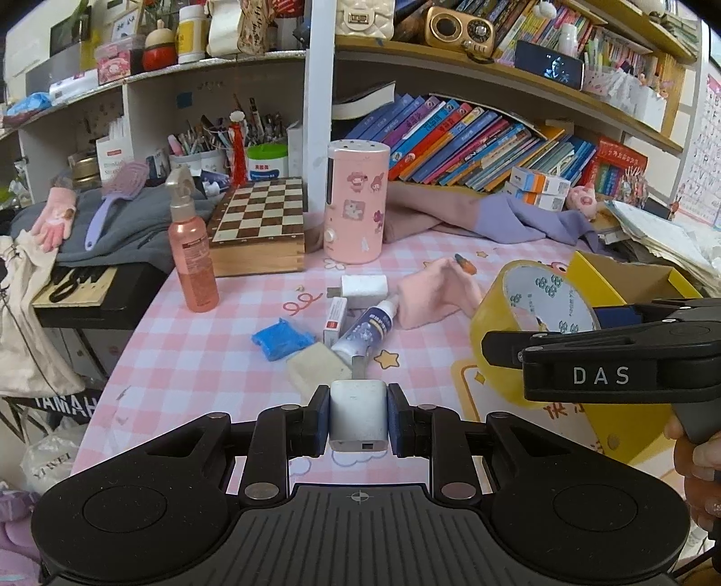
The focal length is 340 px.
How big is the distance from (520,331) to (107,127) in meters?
1.113

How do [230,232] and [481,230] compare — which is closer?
[230,232]

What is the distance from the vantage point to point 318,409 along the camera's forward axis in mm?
113

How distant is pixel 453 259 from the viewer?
1.172 feet

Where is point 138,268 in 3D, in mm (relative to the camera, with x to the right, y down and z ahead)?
(-319, -61, 399)

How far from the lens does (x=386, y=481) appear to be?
0.787ft

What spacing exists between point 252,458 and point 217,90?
923 mm

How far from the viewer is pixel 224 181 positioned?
0.666 meters

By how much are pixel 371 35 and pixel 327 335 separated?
0.502 meters

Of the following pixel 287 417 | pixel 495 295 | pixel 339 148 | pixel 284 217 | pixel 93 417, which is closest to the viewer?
pixel 287 417

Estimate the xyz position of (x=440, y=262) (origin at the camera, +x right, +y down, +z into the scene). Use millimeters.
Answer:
(85, -54, 359)

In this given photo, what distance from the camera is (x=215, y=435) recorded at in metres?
0.080

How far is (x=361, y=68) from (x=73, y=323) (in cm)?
78.4

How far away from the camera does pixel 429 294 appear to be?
1.186 feet

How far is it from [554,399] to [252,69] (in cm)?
90.9

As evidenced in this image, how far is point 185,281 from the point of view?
345mm

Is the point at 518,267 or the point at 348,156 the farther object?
the point at 348,156

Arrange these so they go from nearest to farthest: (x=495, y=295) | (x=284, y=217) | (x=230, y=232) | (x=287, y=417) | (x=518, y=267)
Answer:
(x=287, y=417) < (x=495, y=295) < (x=518, y=267) < (x=230, y=232) < (x=284, y=217)

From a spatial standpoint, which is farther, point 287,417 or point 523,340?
point 523,340

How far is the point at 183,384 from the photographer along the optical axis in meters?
0.292

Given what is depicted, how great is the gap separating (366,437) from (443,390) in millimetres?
206

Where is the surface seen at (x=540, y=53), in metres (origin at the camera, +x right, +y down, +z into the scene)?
(0.356, -0.514, 0.452)

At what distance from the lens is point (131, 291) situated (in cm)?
37.5
